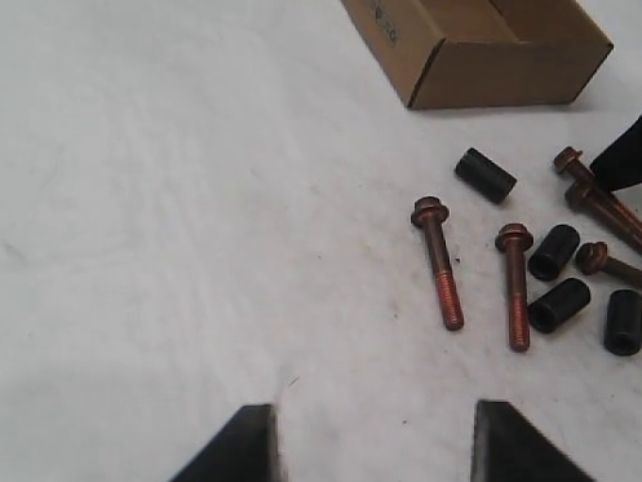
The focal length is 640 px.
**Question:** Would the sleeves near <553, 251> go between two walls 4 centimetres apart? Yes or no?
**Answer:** Yes

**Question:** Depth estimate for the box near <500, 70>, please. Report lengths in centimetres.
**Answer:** 40.5 centimetres

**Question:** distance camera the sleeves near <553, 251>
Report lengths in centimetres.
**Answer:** 34.0 centimetres

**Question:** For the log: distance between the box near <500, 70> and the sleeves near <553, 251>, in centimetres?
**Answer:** 13.4 centimetres

